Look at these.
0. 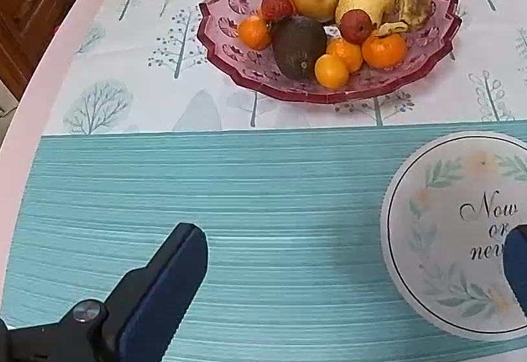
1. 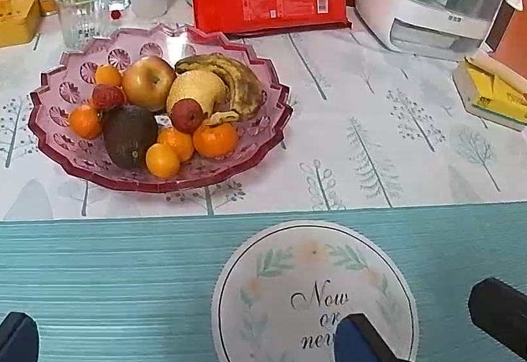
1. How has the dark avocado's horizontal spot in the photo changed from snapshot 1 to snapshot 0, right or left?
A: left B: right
B: right
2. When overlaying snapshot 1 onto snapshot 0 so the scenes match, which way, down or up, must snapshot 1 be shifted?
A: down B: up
B: up
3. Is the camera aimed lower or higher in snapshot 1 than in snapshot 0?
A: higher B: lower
A: higher
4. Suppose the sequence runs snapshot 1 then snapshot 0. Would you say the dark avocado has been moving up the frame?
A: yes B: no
A: yes
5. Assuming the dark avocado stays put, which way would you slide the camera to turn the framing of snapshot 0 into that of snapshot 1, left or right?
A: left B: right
B: right
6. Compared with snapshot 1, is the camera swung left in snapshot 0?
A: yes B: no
A: yes
